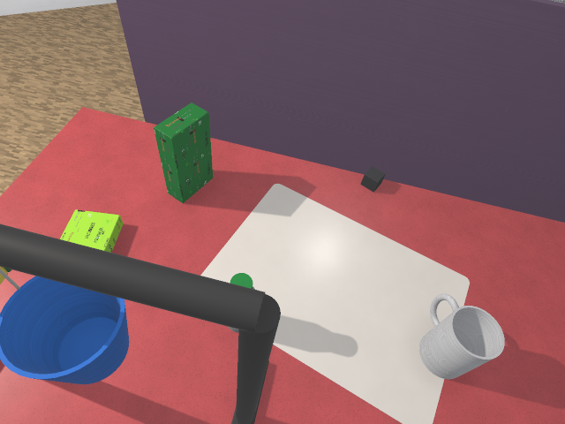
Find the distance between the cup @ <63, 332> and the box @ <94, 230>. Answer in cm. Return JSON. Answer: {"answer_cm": 34.3}
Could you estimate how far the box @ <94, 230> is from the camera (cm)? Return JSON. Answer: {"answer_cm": 63.2}
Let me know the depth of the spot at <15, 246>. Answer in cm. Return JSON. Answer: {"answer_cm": 20.4}
